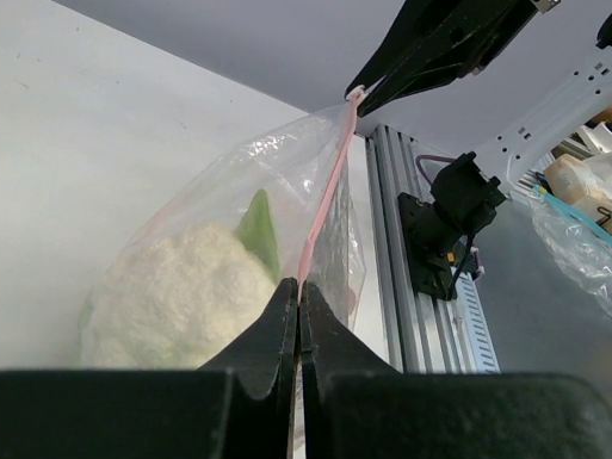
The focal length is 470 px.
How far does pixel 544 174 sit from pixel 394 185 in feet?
1.82

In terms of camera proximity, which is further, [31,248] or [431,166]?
[431,166]

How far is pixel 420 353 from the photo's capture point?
0.54 metres

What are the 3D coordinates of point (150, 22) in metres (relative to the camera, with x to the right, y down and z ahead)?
(-0.264, -0.354, 0.790)

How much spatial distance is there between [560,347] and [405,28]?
58.1 centimetres

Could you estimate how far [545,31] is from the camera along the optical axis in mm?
781

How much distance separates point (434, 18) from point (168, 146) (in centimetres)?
39.6

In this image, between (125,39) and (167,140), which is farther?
(125,39)

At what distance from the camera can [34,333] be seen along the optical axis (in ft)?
1.21

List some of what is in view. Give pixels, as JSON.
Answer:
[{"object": "cauliflower", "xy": [175, 298]}, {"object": "zipper", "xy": [331, 181]}]

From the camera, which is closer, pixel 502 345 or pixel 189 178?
pixel 189 178

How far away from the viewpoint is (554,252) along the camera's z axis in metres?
0.86

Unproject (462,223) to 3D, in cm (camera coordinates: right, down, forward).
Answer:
(20.6, -0.8, 61.2)

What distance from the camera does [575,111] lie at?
52.6cm

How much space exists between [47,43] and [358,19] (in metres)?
0.47

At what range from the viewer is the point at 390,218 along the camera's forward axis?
706mm

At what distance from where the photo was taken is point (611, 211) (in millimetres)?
1022

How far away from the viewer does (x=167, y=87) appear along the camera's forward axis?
675mm
